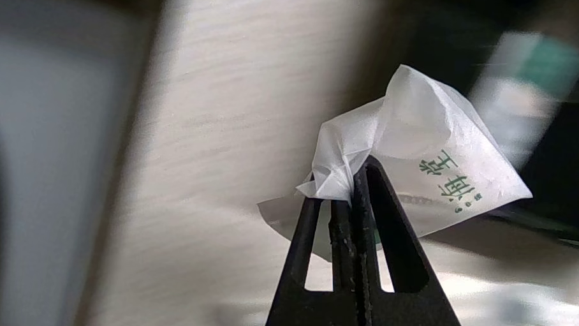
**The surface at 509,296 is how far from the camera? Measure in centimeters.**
Roughly 25.8 cm.

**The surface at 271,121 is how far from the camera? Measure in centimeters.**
Roughly 23.4 cm.

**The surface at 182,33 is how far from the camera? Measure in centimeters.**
Roughly 22.6 cm.

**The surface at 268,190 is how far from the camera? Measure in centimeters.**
Roughly 23.7 cm.

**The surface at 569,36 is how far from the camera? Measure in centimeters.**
Roughly 23.4 cm.

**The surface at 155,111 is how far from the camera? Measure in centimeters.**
Roughly 22.8 cm.

